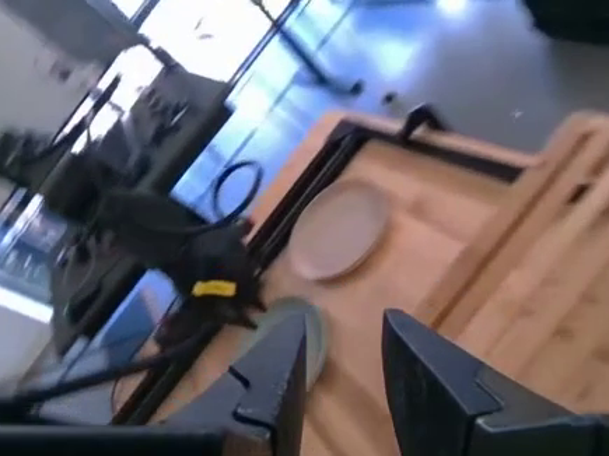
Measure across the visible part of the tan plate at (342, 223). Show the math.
Real span ≈ 19.3 cm
Opposite edges: (297, 271), (379, 189)
Span in the image = √((379 − 297)² + (271 − 189)²) = 116 px
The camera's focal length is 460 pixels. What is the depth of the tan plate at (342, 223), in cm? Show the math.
Depth = focal length × real span ÷ span in the image = 460 × 19.3 ÷ 116 = 76.5 cm
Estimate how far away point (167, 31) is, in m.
3.184
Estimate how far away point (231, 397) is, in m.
0.064
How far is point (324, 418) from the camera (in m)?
0.590
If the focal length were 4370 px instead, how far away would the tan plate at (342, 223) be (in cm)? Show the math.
Depth = focal length × real span ÷ span in the image = 4370 × 19.3 ÷ 116 = 727.1 cm
